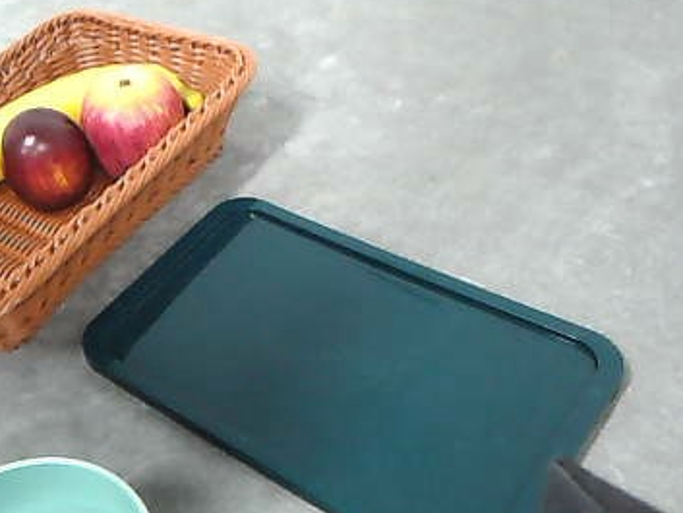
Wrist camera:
Question: After exchanging the two side halves of this picture, would the right half contain the part of the teal bowl at x=49, y=504?
1. yes 2. no
Answer: 1

Question: In normalised coordinates running from -1 at the right edge to +1 at the left edge, is the teal bowl at x=49, y=504's horizontal coordinate negative or positive?
1. positive 2. negative
Answer: 1

